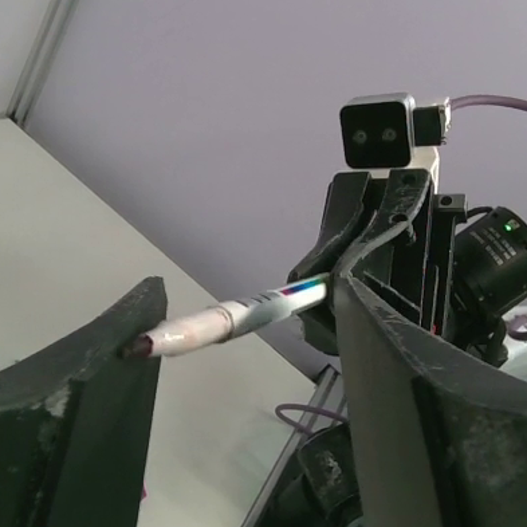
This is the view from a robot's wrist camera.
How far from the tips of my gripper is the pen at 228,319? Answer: 22 mm
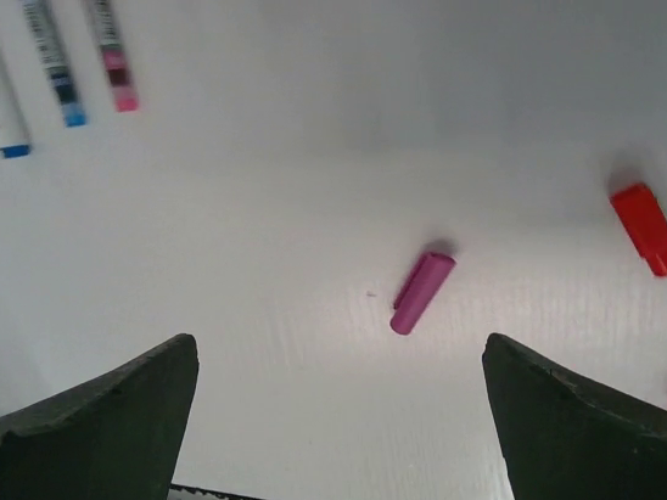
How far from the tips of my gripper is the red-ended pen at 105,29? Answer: 185 mm
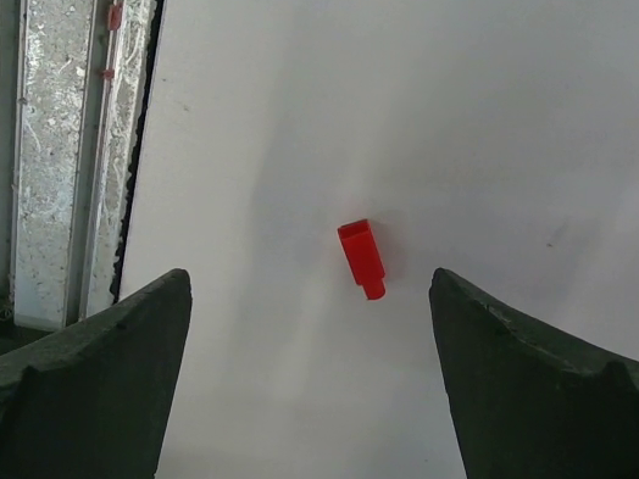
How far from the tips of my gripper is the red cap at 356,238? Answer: 48 mm
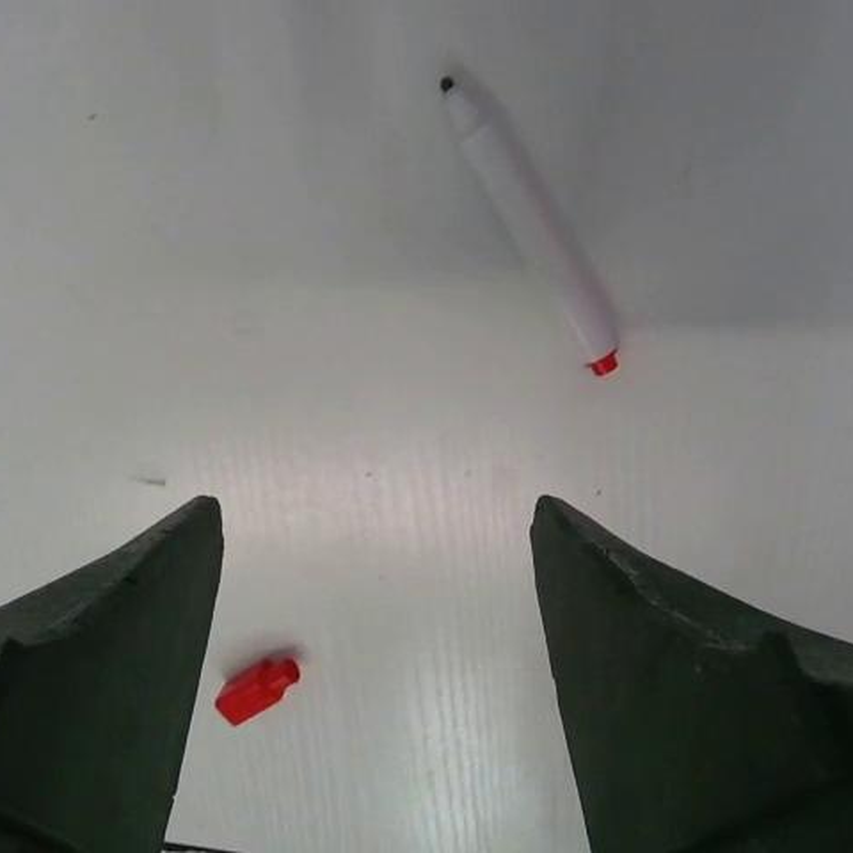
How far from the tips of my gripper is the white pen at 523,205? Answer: 90 mm
